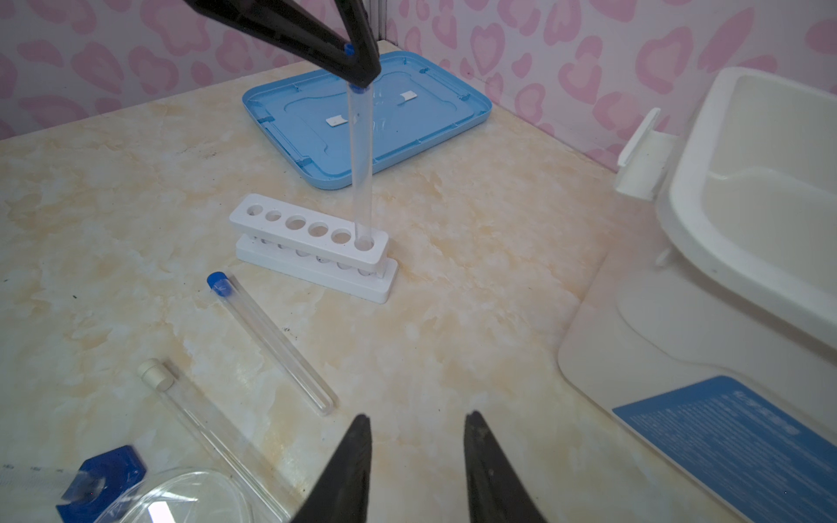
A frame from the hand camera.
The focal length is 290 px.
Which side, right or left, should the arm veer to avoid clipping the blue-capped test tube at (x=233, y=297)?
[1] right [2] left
1
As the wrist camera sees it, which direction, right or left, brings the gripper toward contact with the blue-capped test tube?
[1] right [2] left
2
